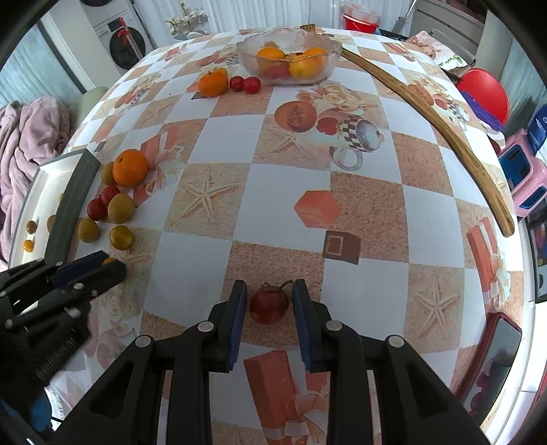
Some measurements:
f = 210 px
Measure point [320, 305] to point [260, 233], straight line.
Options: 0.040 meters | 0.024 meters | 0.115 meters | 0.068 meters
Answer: 0.068 meters
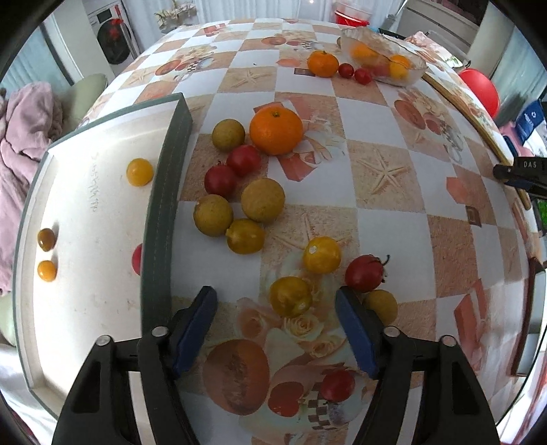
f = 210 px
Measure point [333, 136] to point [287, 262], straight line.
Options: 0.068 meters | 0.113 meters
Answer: 0.113 meters
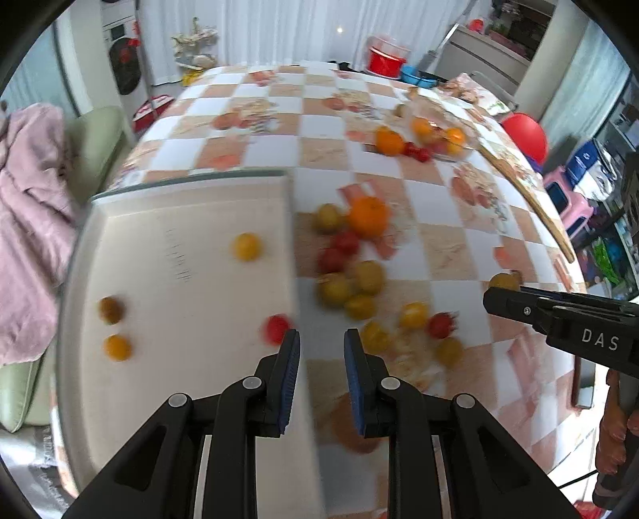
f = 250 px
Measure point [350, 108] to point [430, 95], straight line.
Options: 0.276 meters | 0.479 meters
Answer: 0.276 meters
